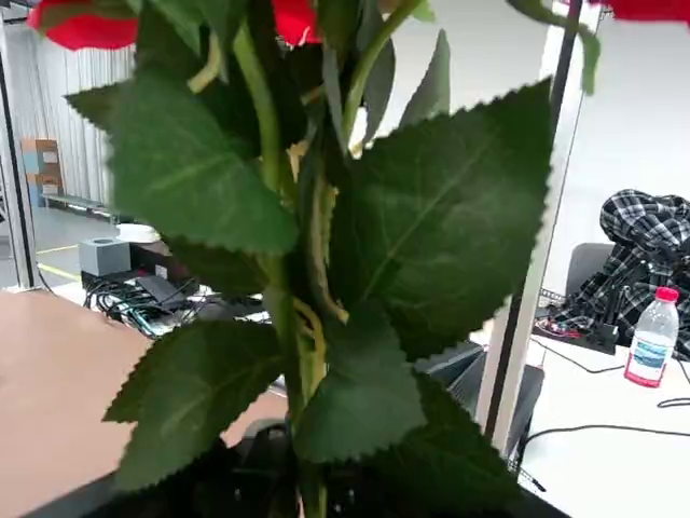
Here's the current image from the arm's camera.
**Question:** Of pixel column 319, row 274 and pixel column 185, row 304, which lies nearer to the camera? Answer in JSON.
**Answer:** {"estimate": "pixel column 319, row 274"}

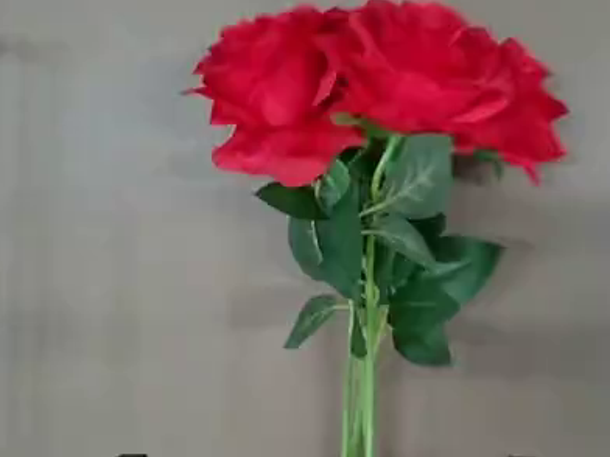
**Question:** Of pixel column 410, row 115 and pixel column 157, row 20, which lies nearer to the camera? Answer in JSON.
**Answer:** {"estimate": "pixel column 410, row 115"}

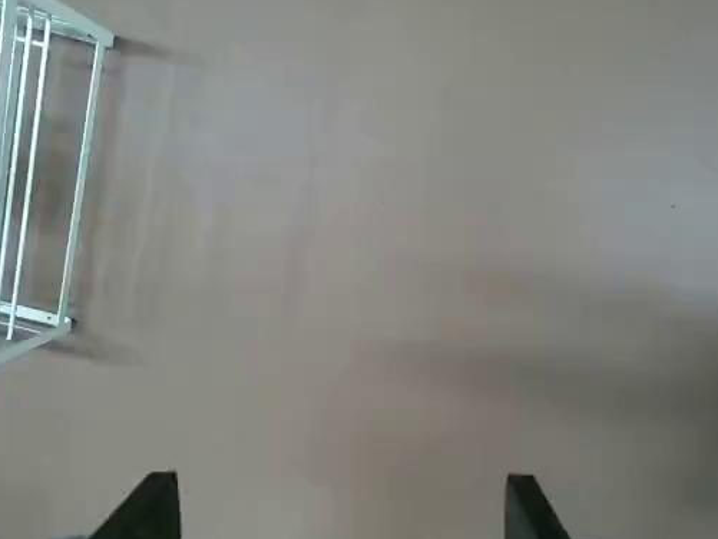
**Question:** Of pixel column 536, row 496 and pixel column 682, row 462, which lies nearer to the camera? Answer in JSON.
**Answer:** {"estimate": "pixel column 536, row 496"}

